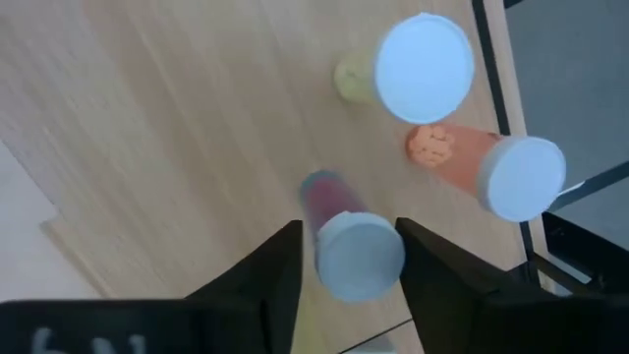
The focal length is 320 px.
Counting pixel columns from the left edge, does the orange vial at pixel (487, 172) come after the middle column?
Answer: Yes
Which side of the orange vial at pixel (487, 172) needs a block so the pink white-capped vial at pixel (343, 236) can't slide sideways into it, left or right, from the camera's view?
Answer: Left
